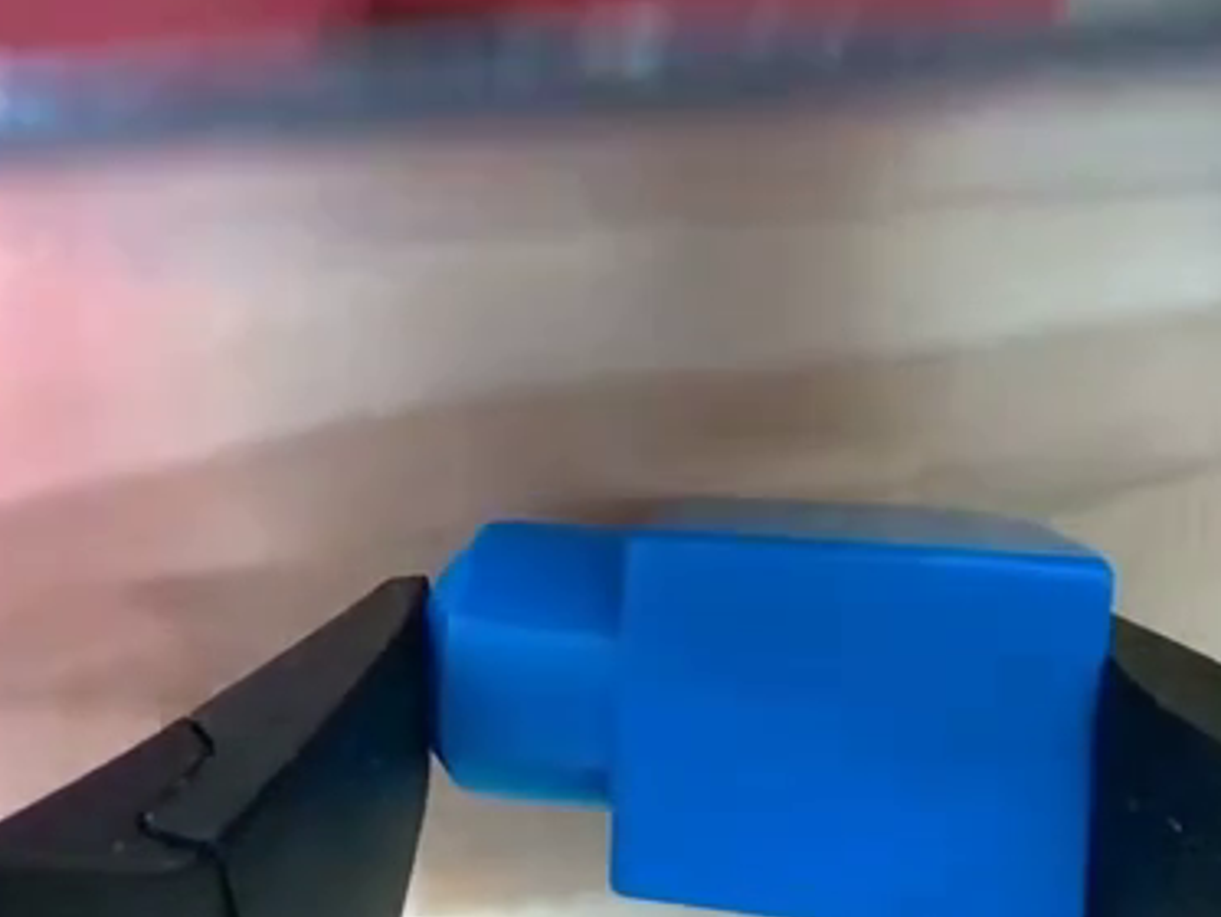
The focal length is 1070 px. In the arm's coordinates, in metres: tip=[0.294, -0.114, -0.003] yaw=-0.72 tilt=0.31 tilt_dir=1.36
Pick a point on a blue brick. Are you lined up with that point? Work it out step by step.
Blue brick: pixel (787, 676)
Where the gripper would land: (731, 638)
Offset right in the picture ≈ 0.005 m
Offset up in the picture ≈ 0.003 m
Picture right, in the arm's axes = (cos(yaw), sin(yaw)) = (cos(-0.72), sin(-0.72)) = (0.752, -0.659)
Picture up, in the arm's axes = (-sin(yaw), cos(yaw)) = (0.659, 0.752)
Move = offset right × picture right + offset up × picture up = 0.005 × (0.752, -0.659) + 0.003 × (0.659, 0.752) = (0.006, -0.001) m
New position = tip + move = (0.294, -0.114) + (0.006, -0.001) = (0.300, -0.115) m
Distance to move = √(0.006² + (-0.001)²) = 0.006 m
Lined up (within 0.02 m)? 0.006 < 0.02, so yes
